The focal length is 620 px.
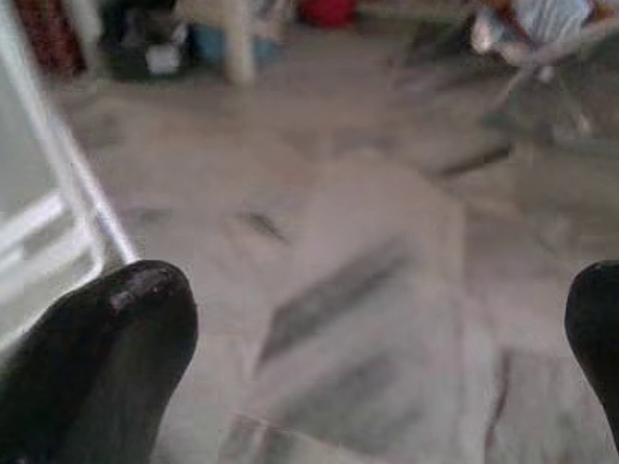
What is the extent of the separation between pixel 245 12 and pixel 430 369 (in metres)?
0.991

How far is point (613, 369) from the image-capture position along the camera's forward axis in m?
0.087

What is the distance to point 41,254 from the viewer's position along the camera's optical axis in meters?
0.635

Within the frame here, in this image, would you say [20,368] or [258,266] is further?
[258,266]

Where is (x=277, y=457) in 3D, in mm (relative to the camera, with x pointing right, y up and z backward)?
(-43, -306, -822)

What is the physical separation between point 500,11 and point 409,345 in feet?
2.563

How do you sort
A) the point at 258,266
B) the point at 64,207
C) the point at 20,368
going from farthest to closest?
1. the point at 258,266
2. the point at 64,207
3. the point at 20,368

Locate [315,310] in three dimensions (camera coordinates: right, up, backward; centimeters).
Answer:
(1.0, -12.9, -99.7)

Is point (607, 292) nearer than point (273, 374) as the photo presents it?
Yes

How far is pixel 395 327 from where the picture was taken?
964 mm

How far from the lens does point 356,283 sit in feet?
3.403

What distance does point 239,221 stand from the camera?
1.172m

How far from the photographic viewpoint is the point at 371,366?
91.4 centimetres

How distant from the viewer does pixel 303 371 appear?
91.6 centimetres

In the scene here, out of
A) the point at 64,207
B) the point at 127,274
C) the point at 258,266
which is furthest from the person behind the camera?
the point at 258,266

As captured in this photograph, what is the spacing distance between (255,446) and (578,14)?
1019mm

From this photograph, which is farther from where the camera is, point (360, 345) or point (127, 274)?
point (360, 345)

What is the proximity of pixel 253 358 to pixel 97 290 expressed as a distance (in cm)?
87.7

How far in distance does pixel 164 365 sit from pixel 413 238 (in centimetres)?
104.5

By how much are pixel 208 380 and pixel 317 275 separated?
0.852ft

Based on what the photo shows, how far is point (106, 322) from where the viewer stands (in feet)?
0.243

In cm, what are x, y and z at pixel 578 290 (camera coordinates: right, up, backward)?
(4.6, -1.0, -10.1)

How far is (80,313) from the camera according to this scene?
75mm
